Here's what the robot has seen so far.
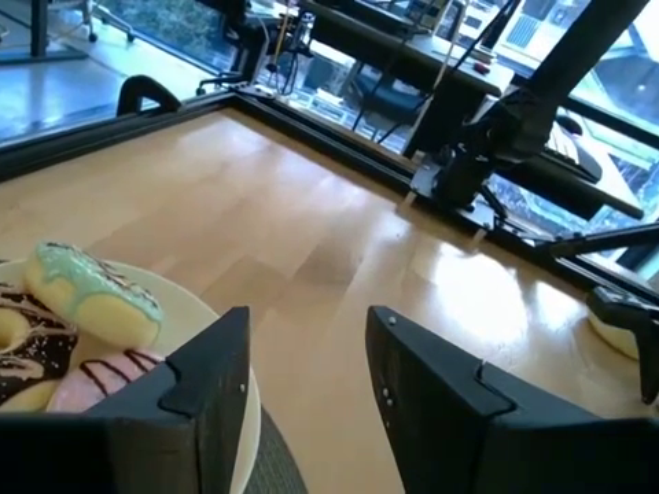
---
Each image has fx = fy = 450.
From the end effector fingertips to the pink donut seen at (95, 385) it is 146 mm.
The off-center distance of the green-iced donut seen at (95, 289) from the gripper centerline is 96 mm to the left.
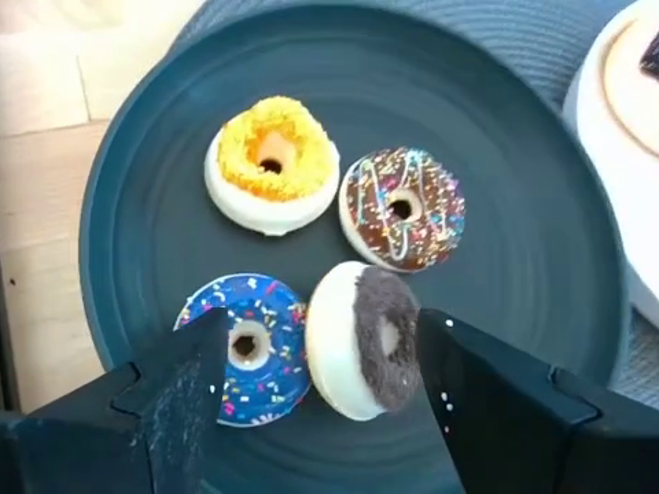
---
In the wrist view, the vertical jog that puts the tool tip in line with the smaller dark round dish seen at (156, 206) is 17 mm up.
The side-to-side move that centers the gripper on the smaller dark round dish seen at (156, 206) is 50 mm to the left.
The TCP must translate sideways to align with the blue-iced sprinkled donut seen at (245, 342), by 18 mm to the left.
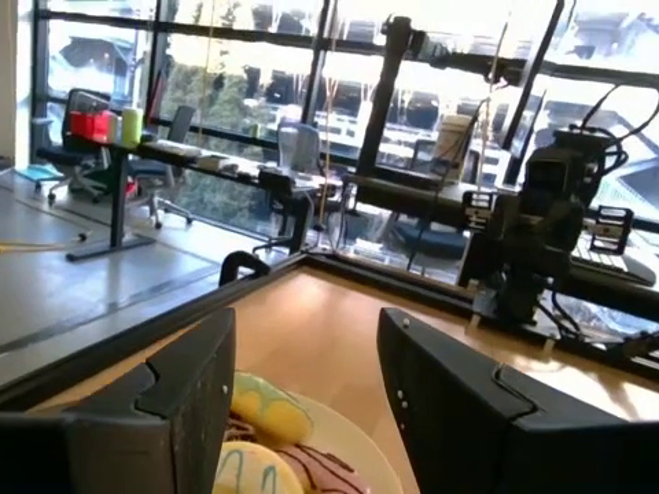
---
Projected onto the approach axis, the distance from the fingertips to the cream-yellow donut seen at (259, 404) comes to 160 mm.
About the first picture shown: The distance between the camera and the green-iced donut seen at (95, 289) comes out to 217 mm.
